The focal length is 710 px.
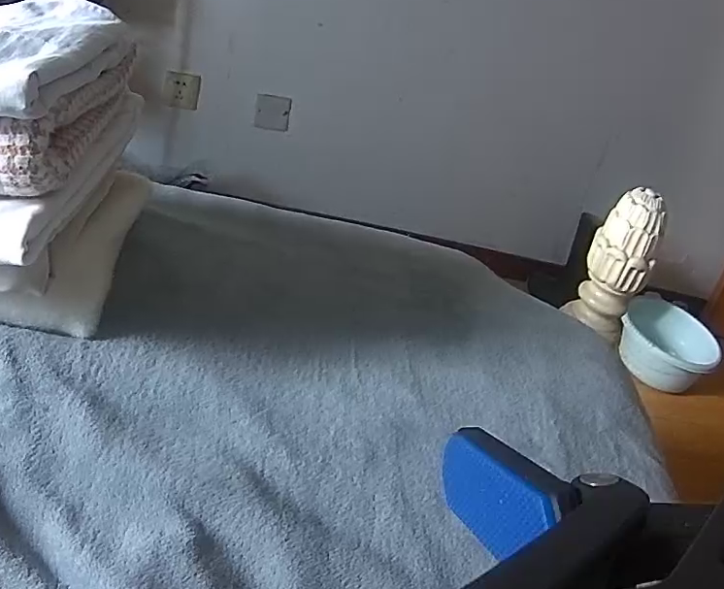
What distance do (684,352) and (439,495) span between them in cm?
156.7

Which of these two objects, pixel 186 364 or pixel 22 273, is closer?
pixel 22 273

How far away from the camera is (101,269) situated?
1.881ft

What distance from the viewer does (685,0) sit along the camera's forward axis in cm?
169.4

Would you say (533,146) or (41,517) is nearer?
(41,517)

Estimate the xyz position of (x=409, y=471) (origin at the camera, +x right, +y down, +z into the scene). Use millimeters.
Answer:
(37, 127, 517)

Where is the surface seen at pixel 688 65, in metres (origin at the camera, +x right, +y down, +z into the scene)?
(0.924, -0.601, 1.784)

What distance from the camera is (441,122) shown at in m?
1.83

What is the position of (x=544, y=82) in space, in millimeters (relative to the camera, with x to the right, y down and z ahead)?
(492, -536, 1795)

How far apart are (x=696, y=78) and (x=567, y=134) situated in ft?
1.39

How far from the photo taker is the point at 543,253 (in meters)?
2.05

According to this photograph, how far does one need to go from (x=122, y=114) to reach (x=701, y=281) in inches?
79.10

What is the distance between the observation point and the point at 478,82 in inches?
70.23

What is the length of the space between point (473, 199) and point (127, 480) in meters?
1.62

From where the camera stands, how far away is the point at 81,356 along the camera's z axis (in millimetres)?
521

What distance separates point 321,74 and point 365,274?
1.11 metres

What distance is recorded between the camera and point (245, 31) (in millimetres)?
1658

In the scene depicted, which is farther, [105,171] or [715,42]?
[715,42]

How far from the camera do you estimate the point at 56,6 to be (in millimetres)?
544

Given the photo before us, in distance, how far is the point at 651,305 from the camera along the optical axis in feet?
6.34

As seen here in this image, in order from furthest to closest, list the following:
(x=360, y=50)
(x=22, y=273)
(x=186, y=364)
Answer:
(x=360, y=50)
(x=186, y=364)
(x=22, y=273)

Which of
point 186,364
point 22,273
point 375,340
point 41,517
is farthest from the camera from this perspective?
point 375,340

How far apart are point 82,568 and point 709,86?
6.505 feet
